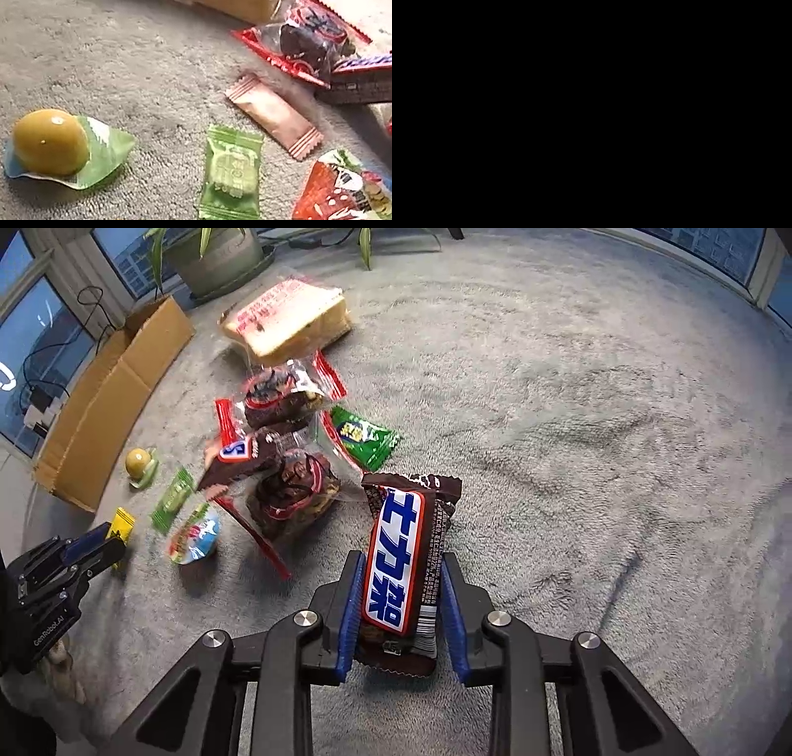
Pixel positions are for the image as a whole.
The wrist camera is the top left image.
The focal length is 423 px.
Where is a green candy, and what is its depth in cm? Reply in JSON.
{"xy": [228, 180], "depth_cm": 16.7}
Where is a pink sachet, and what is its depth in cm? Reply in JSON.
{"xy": [273, 119], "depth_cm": 19.2}
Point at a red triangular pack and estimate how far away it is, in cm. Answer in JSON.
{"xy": [346, 190], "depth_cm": 15.7}
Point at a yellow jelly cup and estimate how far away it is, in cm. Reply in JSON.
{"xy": [51, 142], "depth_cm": 15.2}
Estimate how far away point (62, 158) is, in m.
0.15
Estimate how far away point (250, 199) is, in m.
0.17
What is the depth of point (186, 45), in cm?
22.2
